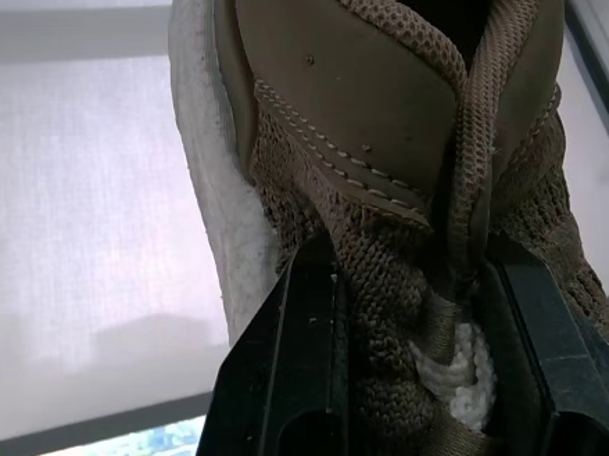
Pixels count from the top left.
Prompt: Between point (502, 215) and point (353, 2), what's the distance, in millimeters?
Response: Best guess: 43 millimeters.

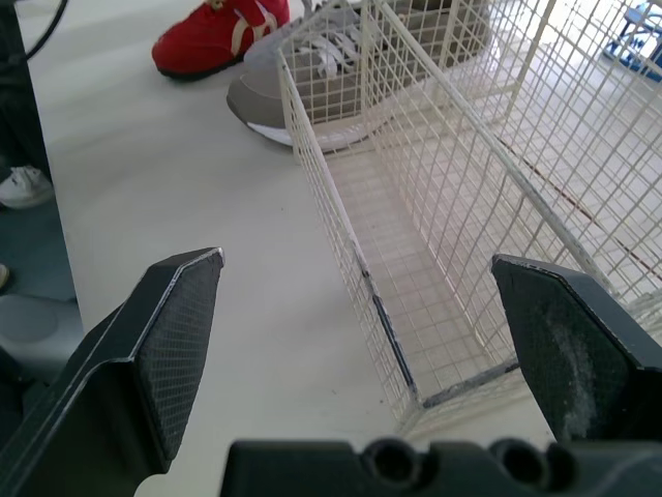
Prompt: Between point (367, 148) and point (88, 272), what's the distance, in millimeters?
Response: Best guess: 240 millimeters.

